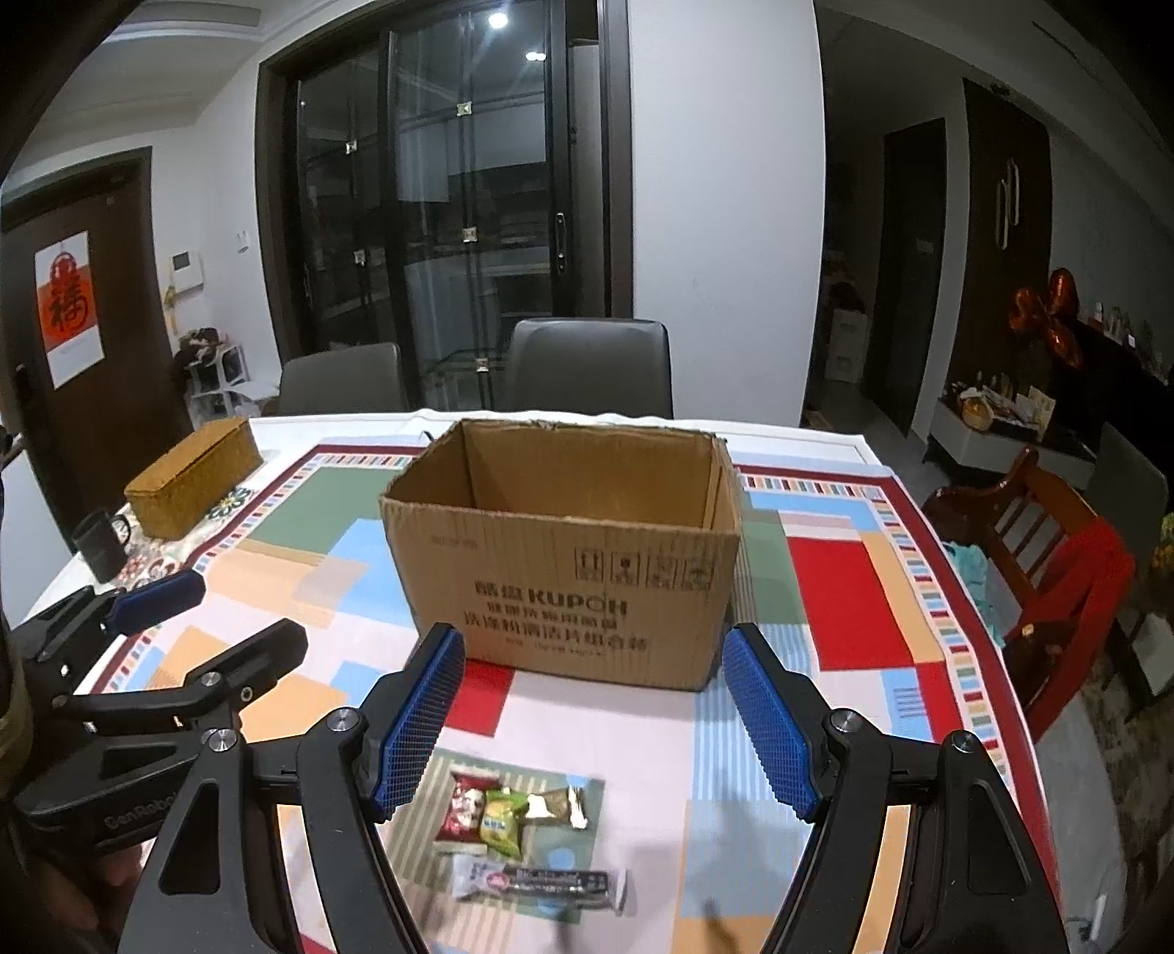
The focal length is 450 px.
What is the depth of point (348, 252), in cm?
144.9
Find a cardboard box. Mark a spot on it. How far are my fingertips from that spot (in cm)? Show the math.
Where the fingertips would meet: at (597, 630), depth ≈ 12.9 cm
Cardboard box: at (577, 551), depth ≈ 25.9 cm
Forward = object depth − fingertip depth = 25.9 − 12.9 = 13.0 cm
Right of the fingertips ≈ -1.1 cm
Down from the fingertips ≈ -1.0 cm
Distance = √(forward² + right² + down²) = √(13.0² + (-1.1)² + (-1.0)²) = 13.1 cm
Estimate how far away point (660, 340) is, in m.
0.932
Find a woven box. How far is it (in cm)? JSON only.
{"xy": [230, 445], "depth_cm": 58.6}
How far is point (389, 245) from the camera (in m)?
1.396
